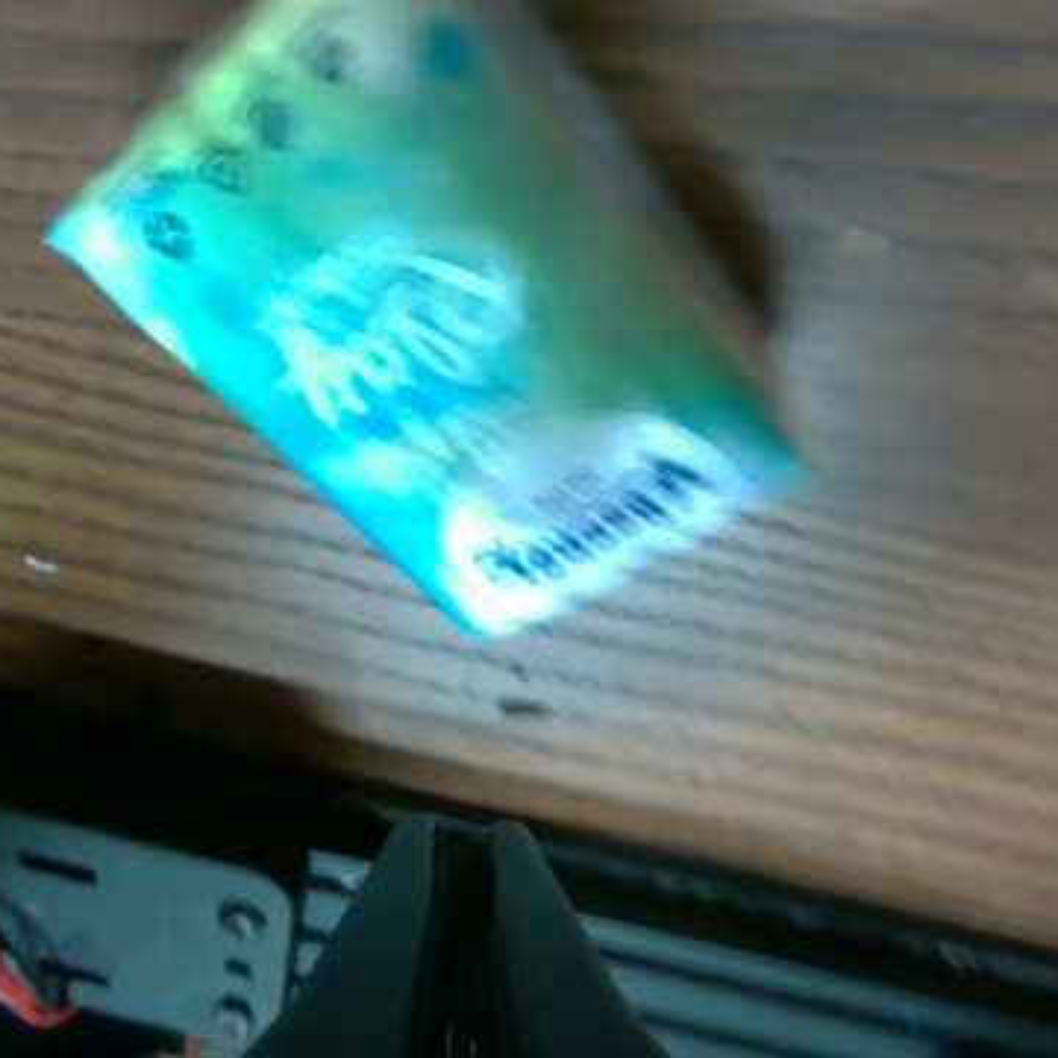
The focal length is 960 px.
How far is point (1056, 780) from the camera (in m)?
0.156
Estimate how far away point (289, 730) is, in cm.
18.1
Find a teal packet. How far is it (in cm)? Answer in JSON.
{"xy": [412, 324], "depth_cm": 9.7}
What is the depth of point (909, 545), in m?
0.134
